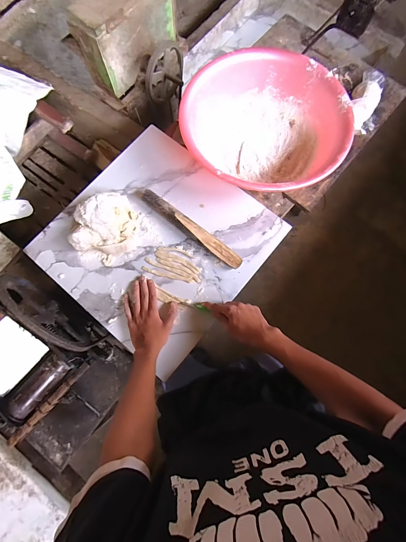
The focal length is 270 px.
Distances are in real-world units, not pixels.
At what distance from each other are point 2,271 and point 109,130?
2.140 feet

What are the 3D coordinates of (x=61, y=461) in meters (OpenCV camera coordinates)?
(-0.398, 0.535, 0.752)

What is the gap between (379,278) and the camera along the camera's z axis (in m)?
1.609

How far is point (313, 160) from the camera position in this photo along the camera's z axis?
70.2 cm

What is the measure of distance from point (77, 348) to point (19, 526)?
1.980 feet

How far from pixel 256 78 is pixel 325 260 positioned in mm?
1137

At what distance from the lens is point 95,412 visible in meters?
0.785

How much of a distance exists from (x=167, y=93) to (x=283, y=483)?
125.0 centimetres

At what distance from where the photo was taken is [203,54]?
1.750 metres

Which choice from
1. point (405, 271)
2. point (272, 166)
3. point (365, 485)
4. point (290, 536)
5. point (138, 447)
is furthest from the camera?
point (405, 271)

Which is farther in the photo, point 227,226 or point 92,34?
point 92,34

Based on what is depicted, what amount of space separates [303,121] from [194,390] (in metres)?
0.763

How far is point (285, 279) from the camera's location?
152.0 cm

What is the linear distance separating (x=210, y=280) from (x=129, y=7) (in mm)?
877

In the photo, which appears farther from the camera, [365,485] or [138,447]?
[138,447]

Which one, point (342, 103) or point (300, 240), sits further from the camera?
point (300, 240)

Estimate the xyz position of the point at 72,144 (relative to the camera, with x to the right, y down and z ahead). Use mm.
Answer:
(-538, -519, 1099)

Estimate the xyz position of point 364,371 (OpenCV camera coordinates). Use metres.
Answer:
(0.889, 0.556, 1.471)

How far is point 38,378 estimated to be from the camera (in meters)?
0.590

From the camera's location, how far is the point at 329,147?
673 mm

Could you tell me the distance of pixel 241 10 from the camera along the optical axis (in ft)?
5.993

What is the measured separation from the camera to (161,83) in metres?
1.005

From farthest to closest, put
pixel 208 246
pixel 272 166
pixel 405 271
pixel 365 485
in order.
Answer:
1. pixel 405 271
2. pixel 272 166
3. pixel 208 246
4. pixel 365 485
